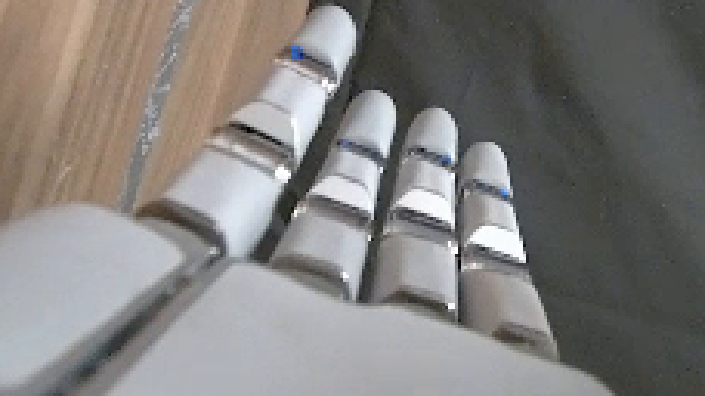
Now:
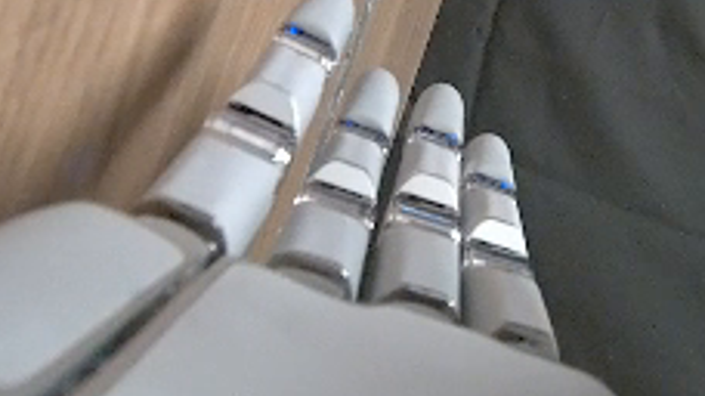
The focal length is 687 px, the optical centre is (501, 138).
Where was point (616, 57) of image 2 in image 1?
[489, 114]
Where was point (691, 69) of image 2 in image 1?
[568, 122]
